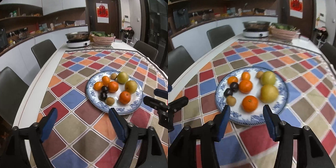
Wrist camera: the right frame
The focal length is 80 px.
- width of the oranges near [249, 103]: 4 centimeters.
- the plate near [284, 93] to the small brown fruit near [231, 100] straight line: 15 centimeters.
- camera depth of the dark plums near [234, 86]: 24 centimeters.
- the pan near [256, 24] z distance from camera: 56 centimeters.
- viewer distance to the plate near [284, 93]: 22 centimeters.
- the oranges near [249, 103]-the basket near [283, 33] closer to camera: The oranges.
